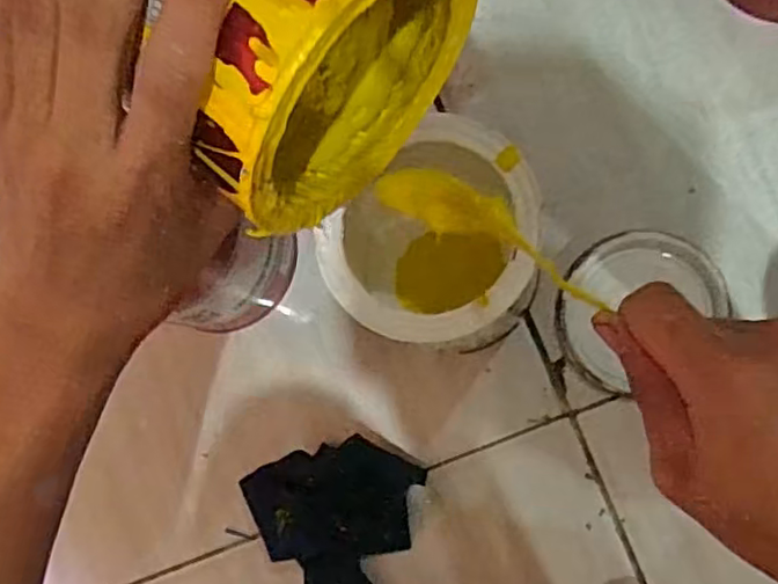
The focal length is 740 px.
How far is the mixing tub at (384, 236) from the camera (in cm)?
42.9
